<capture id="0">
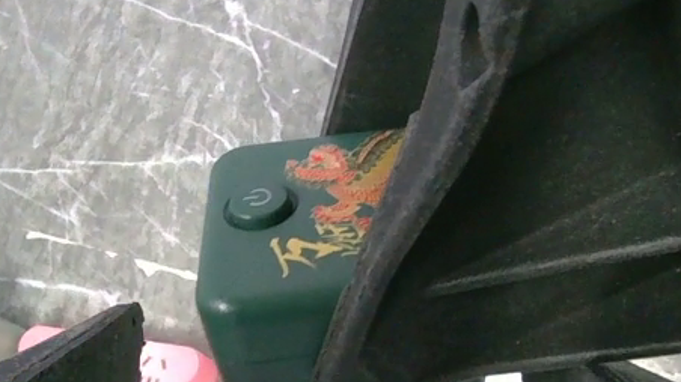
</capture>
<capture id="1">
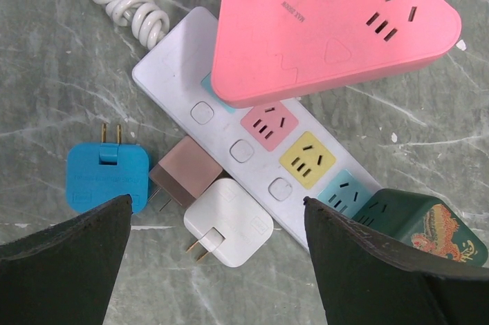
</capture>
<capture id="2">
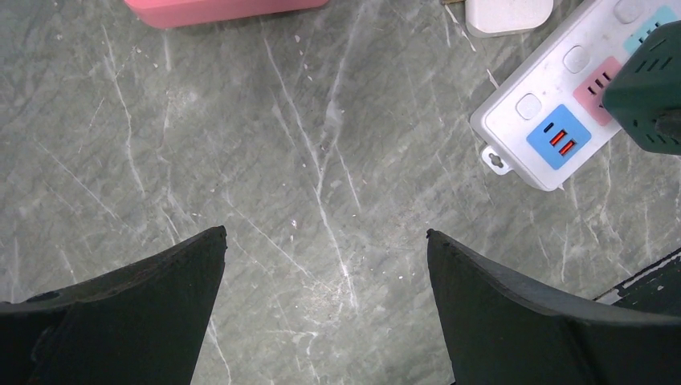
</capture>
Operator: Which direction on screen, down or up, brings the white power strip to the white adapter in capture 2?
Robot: up
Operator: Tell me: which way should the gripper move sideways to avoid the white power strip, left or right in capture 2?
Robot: left
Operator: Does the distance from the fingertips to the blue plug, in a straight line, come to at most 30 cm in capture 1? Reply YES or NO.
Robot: YES
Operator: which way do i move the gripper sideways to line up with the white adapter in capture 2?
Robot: right
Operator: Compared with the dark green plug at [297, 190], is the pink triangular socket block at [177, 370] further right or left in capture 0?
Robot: left
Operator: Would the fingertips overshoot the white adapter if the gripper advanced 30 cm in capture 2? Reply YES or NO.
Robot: YES
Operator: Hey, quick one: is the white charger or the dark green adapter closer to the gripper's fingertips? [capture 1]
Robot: white charger
